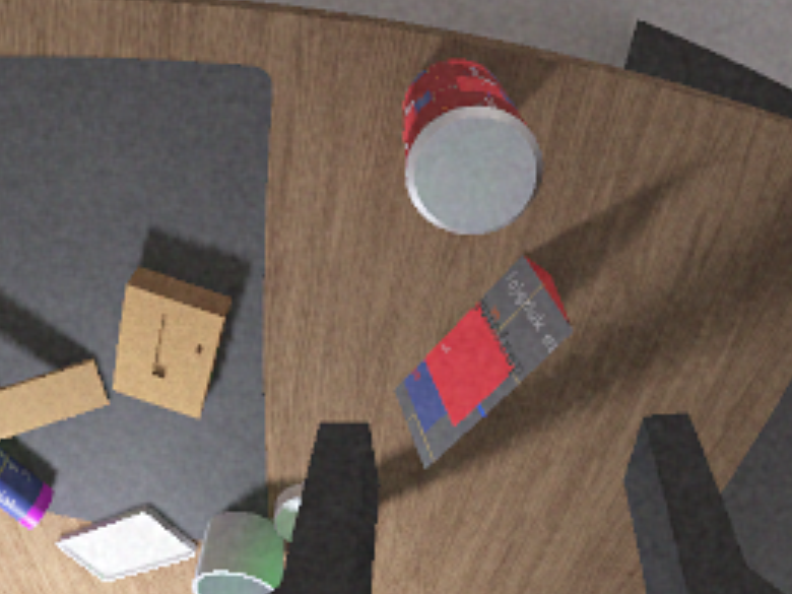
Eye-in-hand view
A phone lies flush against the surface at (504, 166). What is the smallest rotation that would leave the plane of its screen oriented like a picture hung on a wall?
90 degrees
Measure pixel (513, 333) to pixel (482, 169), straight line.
17.7 centimeters
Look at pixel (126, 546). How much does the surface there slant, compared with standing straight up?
90 degrees
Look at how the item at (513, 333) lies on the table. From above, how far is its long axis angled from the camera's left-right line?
54 degrees
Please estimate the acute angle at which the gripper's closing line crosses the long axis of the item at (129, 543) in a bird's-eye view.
26 degrees
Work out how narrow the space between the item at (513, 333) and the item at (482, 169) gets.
8.8 centimeters
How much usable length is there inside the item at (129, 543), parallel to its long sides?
16.5 centimeters
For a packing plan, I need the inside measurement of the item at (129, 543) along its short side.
7.9 centimeters
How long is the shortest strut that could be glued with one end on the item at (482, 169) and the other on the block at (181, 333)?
18.4 centimeters
